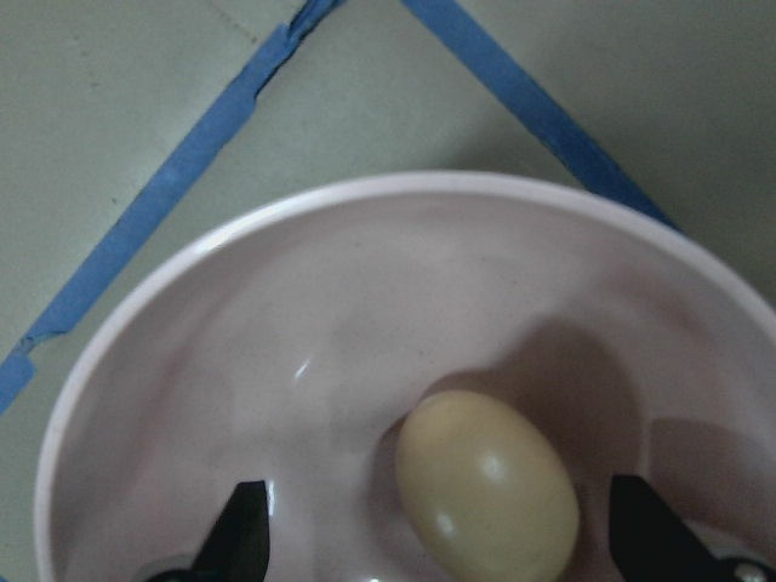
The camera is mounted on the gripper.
In end-effector terms, how much left/right and up/down until the tool tip points at the egg at 486,490 (m)? Answer in a sentence.

The planar move that aligns the end effector with the egg at 486,490 is 0.011 m right and 0.011 m up.

Along the viewing direction, how far away is the egg at 486,490 (m)? Answer in a sentence.

From the lens, the egg at 486,490 is about 0.138 m away.

